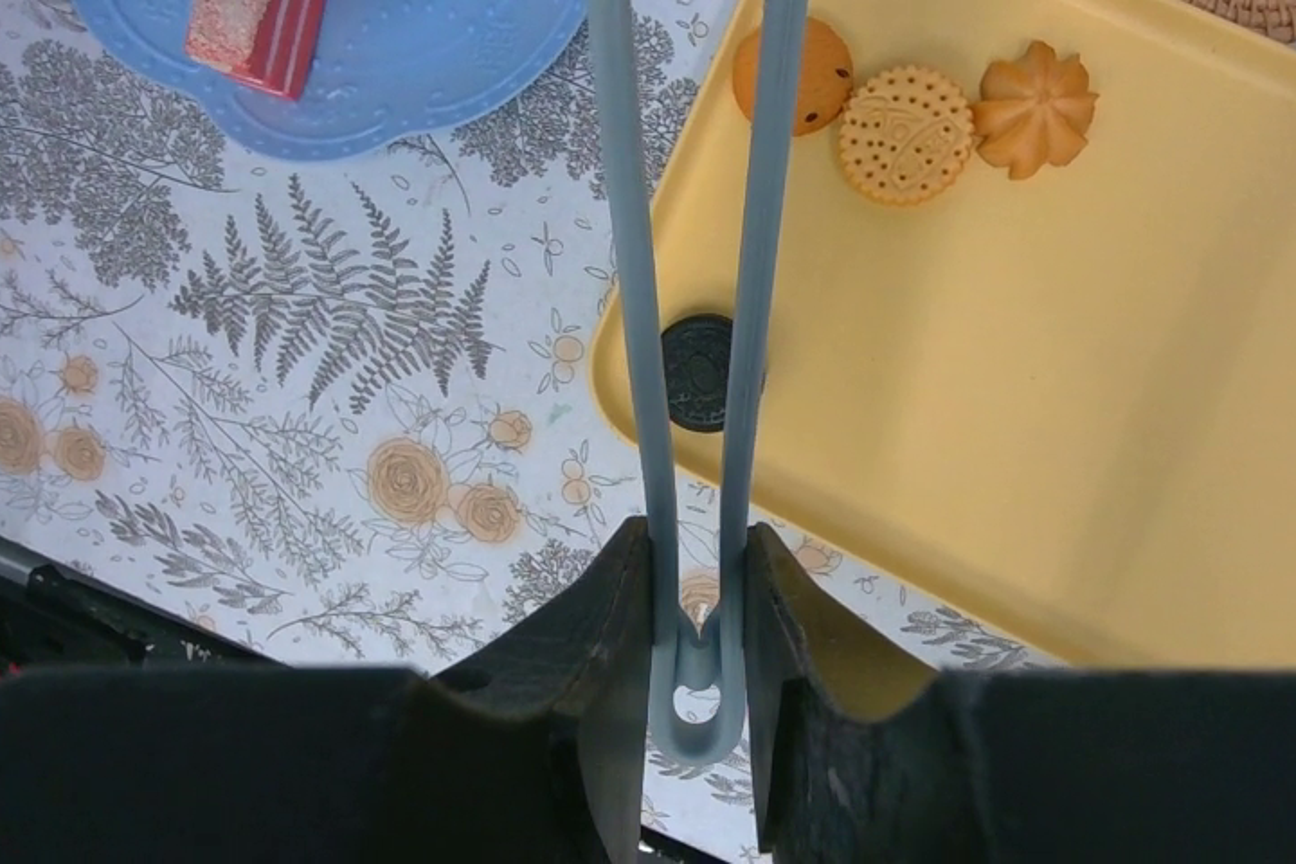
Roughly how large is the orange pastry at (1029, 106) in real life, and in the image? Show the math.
True size ≈ 3.9 cm
Edge pixels: (1011, 61), (1054, 164)
Apparent size = √((1054 − 1011)² + (164 − 61)²) = 112 px
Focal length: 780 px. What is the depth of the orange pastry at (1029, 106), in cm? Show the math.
Distance from the camera = focal length × true size / apparent size = 780 × 3.9 / 112 = 27.2 cm
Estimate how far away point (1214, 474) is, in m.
0.287
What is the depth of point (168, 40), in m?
0.322
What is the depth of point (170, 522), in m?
0.375
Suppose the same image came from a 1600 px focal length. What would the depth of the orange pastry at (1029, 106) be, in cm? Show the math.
Distance from the camera = focal length × true size / apparent size = 1600 × 3.9 / 112 = 55.7 cm
